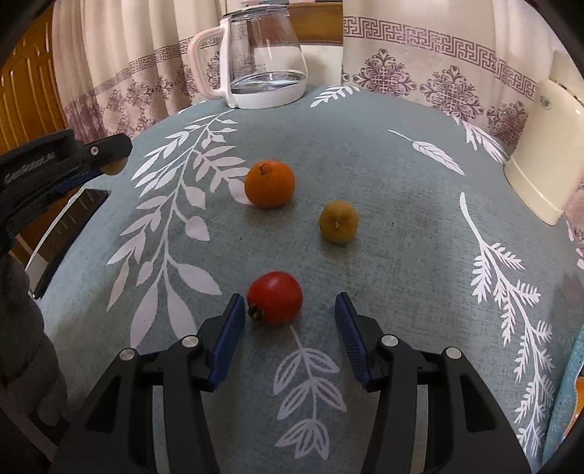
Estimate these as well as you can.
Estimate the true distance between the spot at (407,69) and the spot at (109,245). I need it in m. 0.57
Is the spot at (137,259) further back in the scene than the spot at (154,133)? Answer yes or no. no
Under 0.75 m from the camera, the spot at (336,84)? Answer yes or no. yes
